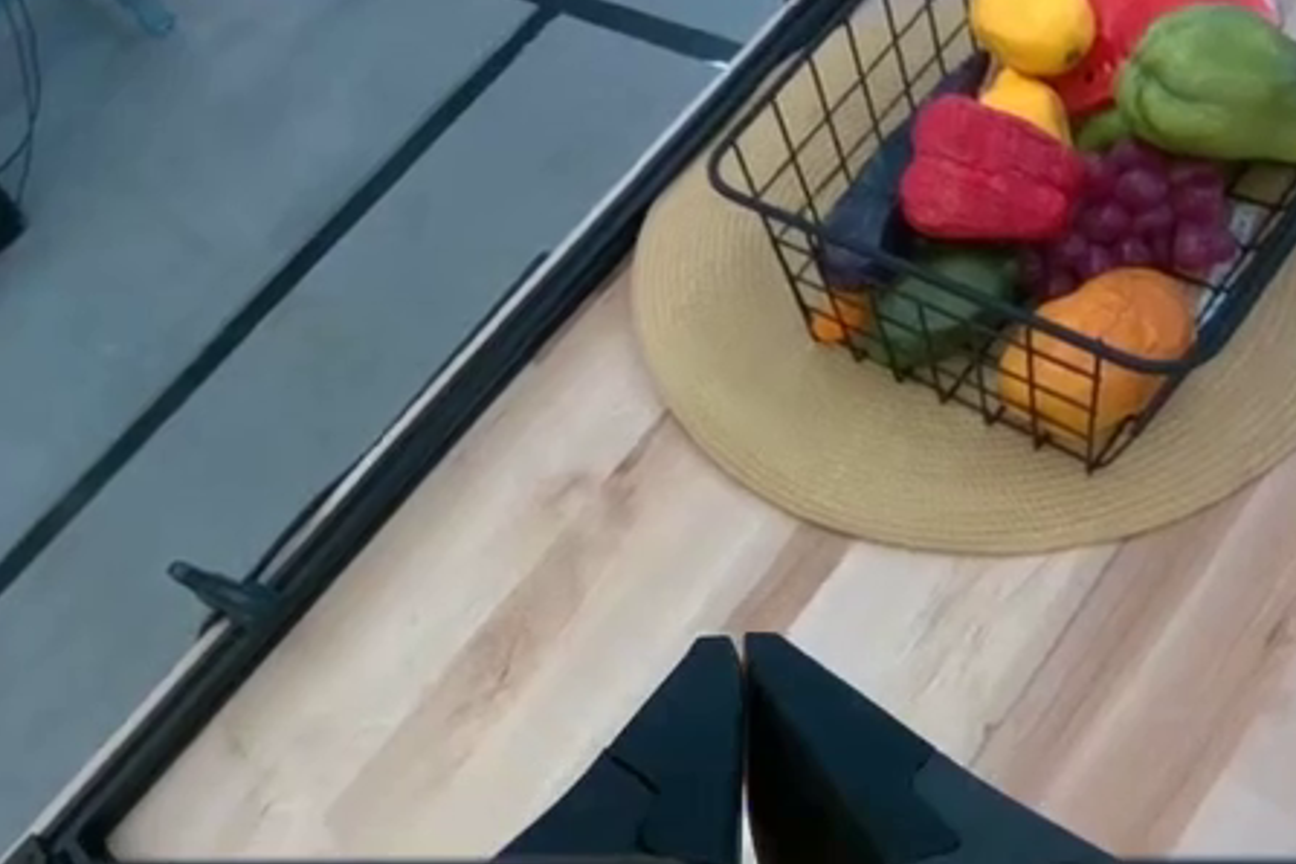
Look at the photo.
Which side of the black frame rail at (62, 850) is the red pepper at (995, 175) not on, right or left?
Answer: Left.
If we cropped this photo down to only its right half, would the red pepper at (995, 175) still be in it?
Answer: Yes.
